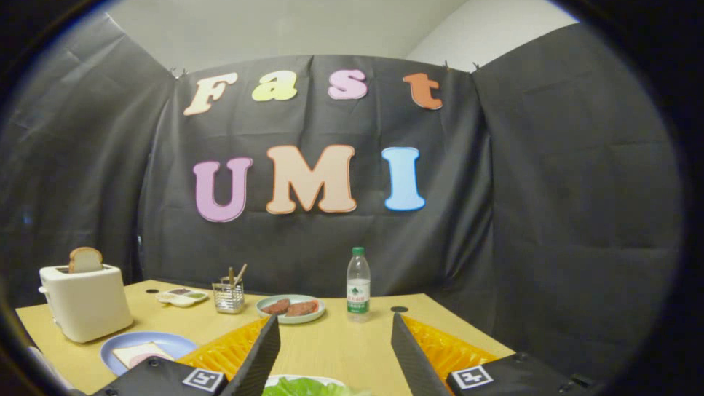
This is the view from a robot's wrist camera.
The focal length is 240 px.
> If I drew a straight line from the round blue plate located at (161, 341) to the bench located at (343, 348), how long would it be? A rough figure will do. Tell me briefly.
Roughly 40 centimeters in a straight line.
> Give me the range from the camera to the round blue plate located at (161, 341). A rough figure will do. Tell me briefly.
I'd estimate 27 centimeters.
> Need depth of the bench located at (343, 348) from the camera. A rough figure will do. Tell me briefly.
41 centimeters from the camera.
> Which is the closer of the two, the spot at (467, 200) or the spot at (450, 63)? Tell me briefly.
The spot at (467, 200), it seems.
